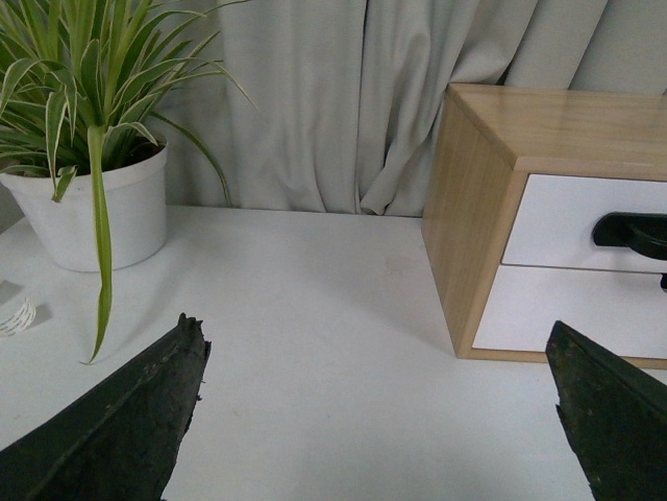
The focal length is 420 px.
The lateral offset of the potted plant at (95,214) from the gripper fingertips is 0.225 meters to the left.
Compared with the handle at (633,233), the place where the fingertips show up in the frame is lower.
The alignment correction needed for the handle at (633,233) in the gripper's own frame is 0.219 meters to the right and 0.075 meters down.
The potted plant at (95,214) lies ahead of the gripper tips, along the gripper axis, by 0.263 meters.
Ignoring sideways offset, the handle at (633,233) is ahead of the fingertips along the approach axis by 0.203 meters.
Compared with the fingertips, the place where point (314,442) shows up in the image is lower.
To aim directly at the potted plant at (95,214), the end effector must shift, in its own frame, down.
